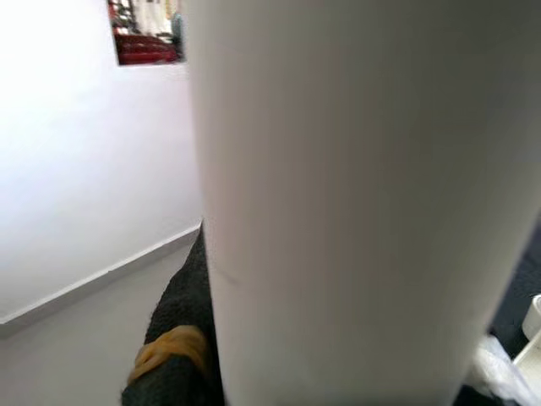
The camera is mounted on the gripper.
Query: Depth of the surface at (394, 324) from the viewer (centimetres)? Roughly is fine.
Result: Roughly 6 cm from the viewpoint.
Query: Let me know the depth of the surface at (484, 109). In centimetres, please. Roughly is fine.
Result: Close to 5 cm.
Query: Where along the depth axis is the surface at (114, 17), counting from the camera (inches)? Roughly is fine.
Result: About 41 in.
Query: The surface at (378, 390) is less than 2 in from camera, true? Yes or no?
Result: no
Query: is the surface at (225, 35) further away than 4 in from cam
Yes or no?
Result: no
